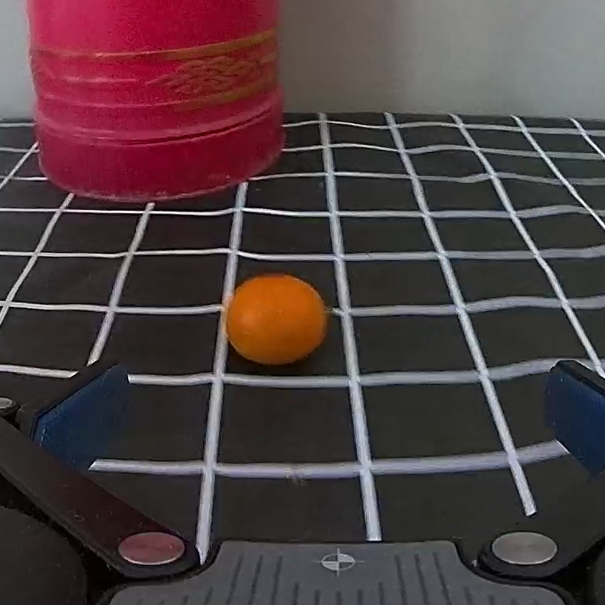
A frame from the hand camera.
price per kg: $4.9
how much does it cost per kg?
it costs $4.9 per kg.
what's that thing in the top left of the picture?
a pinkish-red cylindrical container
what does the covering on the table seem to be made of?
it looks like fabric, since the surface is a bit wavy.
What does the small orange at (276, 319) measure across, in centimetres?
~3.5 cm
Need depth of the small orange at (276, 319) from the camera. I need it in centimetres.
~20.0 cm
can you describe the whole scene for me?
an open gripper is reaching over a black surface with a white grid pattern. a small orange fruit sits near the middle, and a big pinkish-red container stands behind it to the left. there's a plain pale wall at the back.
